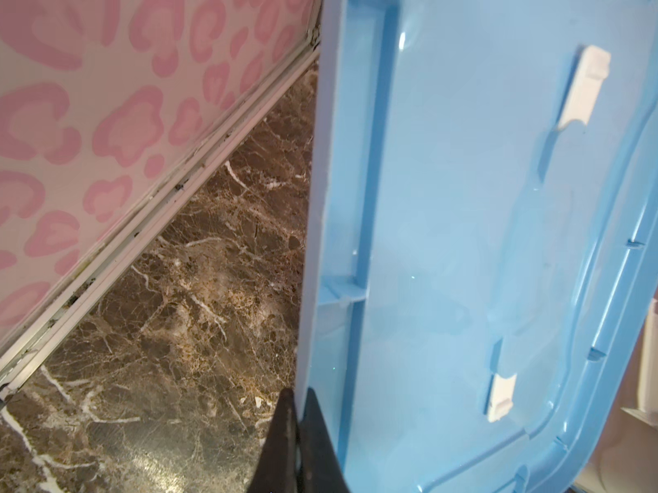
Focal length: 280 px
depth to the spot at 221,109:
399mm
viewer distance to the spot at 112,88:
225mm
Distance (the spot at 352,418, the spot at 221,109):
423mm
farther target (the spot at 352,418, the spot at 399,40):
The spot at 352,418
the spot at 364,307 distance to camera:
97mm
